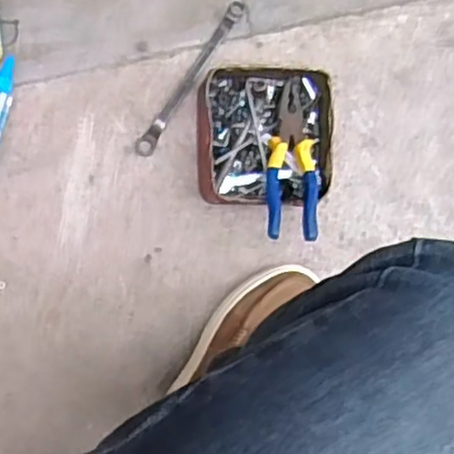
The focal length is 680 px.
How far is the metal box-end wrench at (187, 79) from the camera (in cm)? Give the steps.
Edge pixels: (244, 1), (138, 155)
Physical size across the line of sight ≈ 22.4 cm
Apparent size = sqrt((244 - 138)^2 + (155 - 1)^2) = 187 px
Distance from the camera = focal length * physical size / apparent size = 680 * 22.4 / 187 = 81.5 cm
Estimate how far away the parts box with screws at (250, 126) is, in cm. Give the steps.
Edge pixels: (260, 66), (260, 205)
Physical size across the line of sight ≈ 16.9 cm
Apparent size = 205 - 66 = 139 px
Distance from the camera = focal length * physical size / apparent size = 680 * 16.9 / 139 = 82.7 cm
